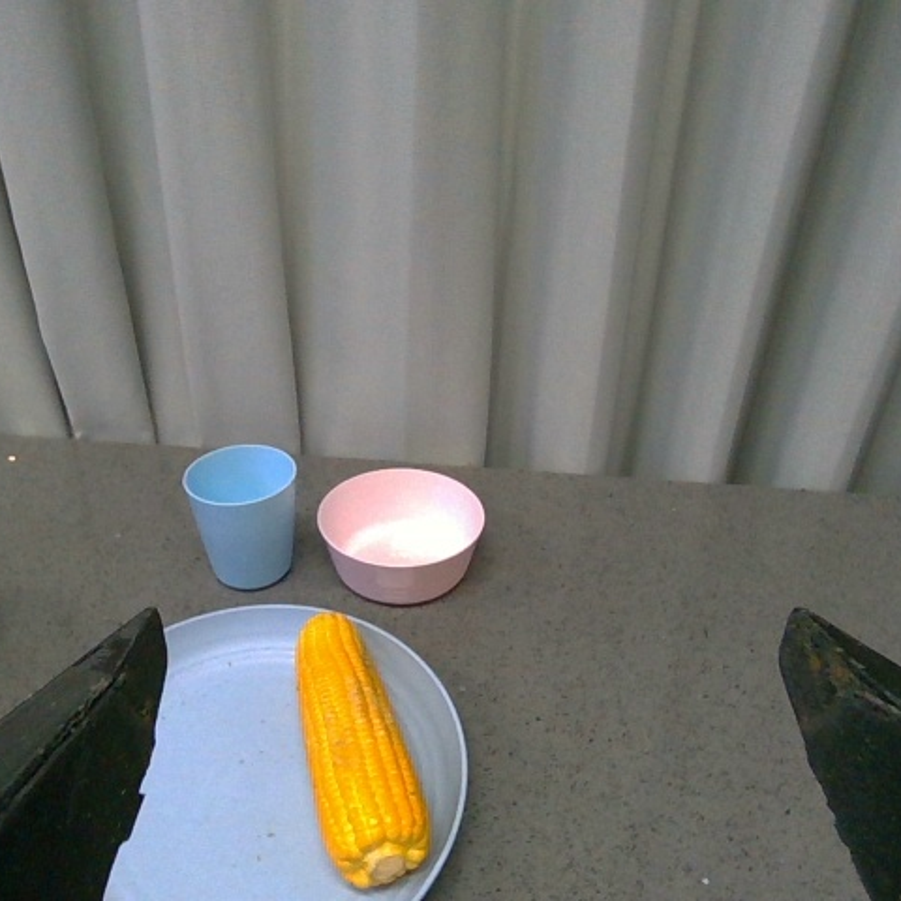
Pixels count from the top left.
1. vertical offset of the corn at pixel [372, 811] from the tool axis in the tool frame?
Down by 23.2 cm.
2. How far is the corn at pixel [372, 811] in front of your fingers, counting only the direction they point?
About 13.3 cm.
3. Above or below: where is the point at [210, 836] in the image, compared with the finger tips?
Below.
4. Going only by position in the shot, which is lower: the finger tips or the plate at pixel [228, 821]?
The plate at pixel [228, 821].
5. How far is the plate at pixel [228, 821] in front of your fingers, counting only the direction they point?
About 15.9 cm.
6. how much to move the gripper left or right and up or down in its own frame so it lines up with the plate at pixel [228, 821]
Left by 9.4 cm, down by 27.9 cm.
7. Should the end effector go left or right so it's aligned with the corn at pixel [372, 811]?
Left.
